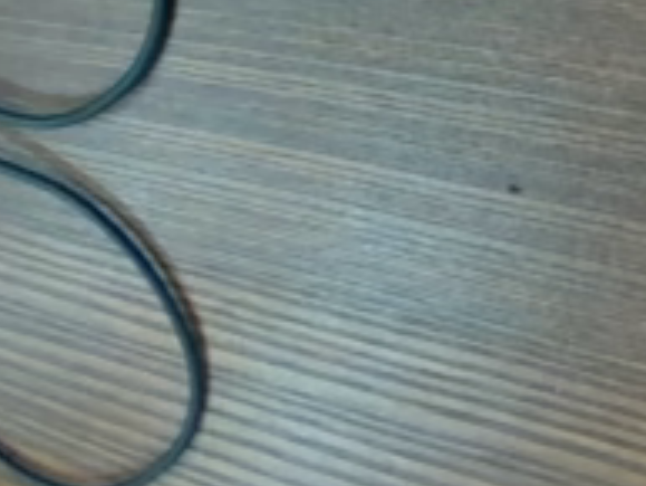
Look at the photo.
By my estimate, point [165, 102] is 28.6 centimeters from the camera.
From the viewpoint of this photo, point [450, 179] is 25.6 centimeters away.
In this image, the depth of point [363, 306] is roughly 28.7 centimeters.
Point [312, 95] sits 26.3 centimeters from the camera.
The distance between the lens and point [195, 8] is 26.7 centimeters.
The picture puts point [574, 249] at a depth of 24.9 centimeters.
The camera sees point [426, 239] at a depth of 26.7 centimeters.
